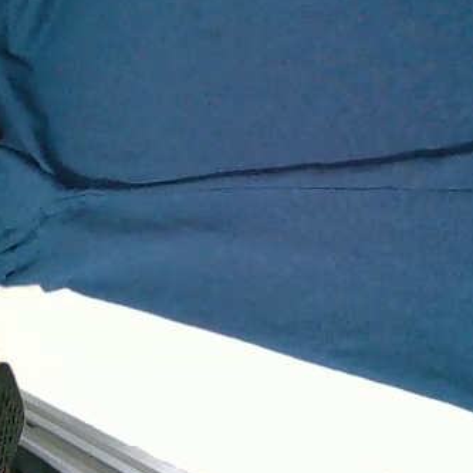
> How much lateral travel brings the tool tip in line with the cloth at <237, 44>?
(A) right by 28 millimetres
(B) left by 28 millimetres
B
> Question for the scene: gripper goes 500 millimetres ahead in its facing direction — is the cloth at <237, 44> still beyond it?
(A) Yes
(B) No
B
